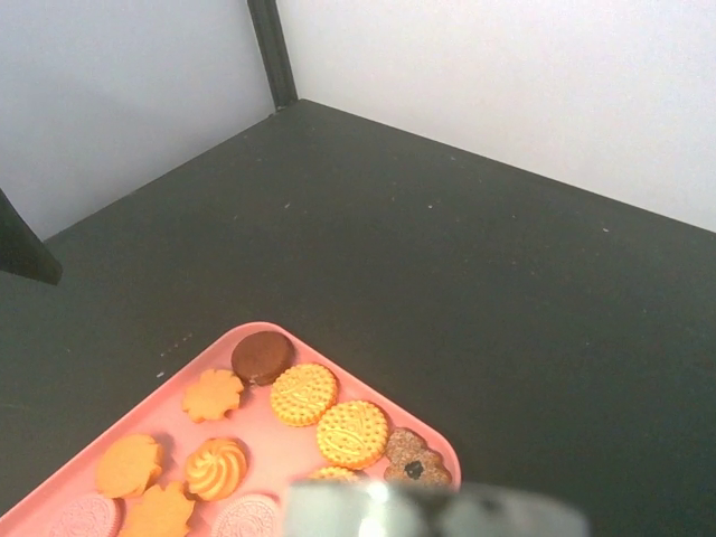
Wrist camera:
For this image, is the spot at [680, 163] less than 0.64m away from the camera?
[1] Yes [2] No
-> 1
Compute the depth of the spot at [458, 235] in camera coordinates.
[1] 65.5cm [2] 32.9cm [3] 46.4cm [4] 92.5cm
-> 3
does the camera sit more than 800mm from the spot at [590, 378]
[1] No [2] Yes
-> 1
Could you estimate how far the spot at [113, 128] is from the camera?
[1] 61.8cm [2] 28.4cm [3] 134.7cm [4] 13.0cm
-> 1
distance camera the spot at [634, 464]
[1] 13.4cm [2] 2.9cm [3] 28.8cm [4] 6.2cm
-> 3
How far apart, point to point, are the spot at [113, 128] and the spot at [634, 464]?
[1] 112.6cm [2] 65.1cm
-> 2
